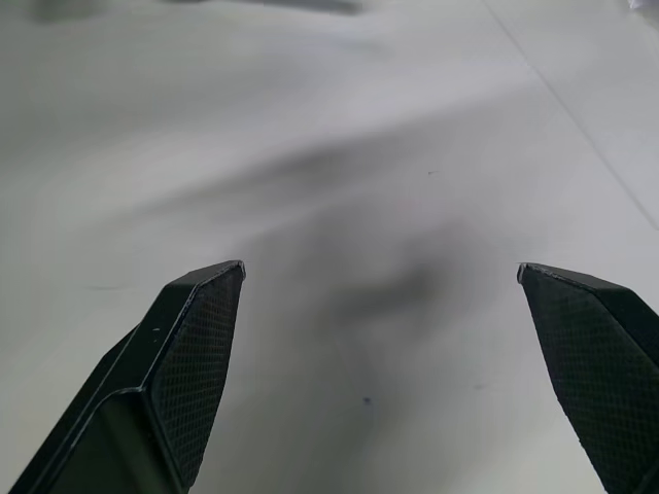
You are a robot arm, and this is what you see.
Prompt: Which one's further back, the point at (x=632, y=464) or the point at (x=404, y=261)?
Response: Of the pair the point at (x=632, y=464) and the point at (x=404, y=261), the one farther out is the point at (x=404, y=261).

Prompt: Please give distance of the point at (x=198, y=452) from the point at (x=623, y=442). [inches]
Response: The point at (x=623, y=442) lies at a distance from the point at (x=198, y=452) of about 2.8 inches.

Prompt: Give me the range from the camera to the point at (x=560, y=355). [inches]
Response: The estimated depth of the point at (x=560, y=355) from the camera is 3.3 inches.

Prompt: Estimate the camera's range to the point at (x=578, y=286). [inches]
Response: The depth of the point at (x=578, y=286) is 3.1 inches.

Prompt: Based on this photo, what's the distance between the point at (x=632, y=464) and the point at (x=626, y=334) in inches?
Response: The point at (x=626, y=334) lies at a distance from the point at (x=632, y=464) of about 0.8 inches.

